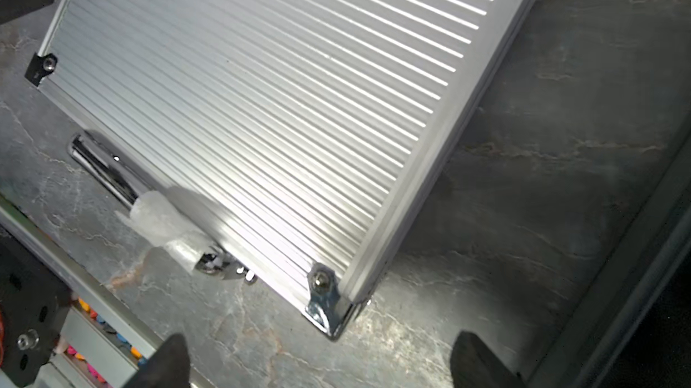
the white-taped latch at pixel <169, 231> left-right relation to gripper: left
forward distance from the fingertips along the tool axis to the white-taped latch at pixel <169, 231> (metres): 0.05
